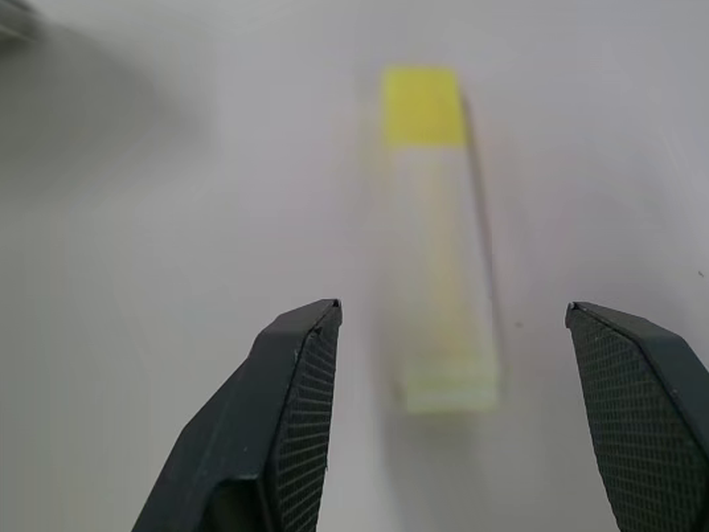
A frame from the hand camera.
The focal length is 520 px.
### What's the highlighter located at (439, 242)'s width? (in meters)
0.028 m

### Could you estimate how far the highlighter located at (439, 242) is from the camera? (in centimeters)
15.4 cm

